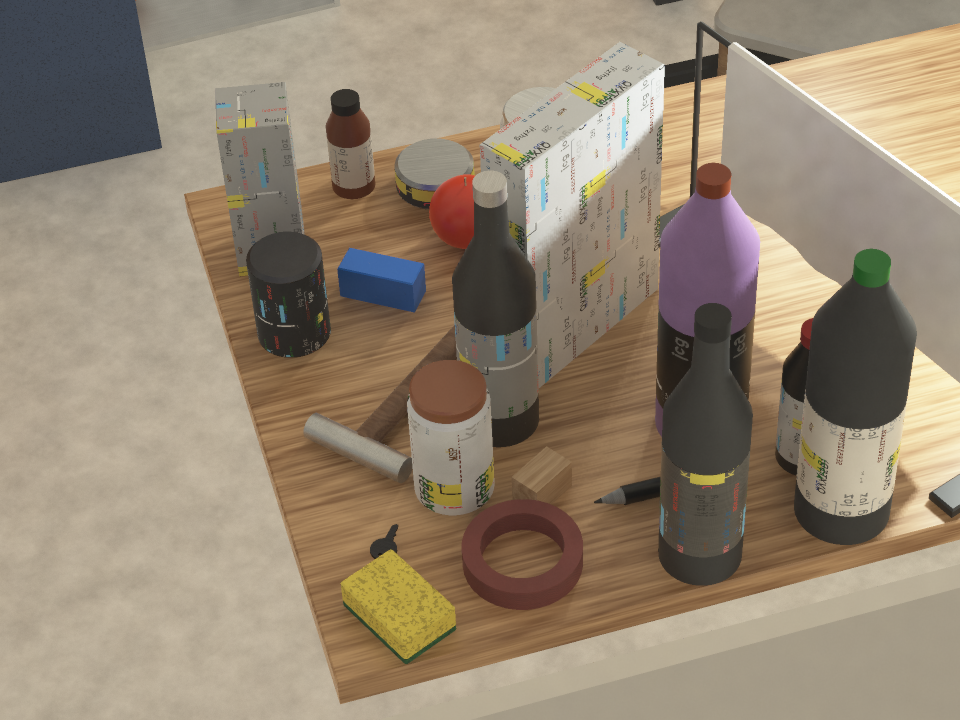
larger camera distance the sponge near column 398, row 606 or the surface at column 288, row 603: surface at column 288, row 603
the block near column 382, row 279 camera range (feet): 7.2
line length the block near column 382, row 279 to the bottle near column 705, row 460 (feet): 1.6
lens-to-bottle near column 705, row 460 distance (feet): 6.0
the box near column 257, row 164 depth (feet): 7.0
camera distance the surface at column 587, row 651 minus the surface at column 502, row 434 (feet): 3.3
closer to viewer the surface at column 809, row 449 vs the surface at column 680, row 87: surface at column 809, row 449
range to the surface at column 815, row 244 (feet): 6.9
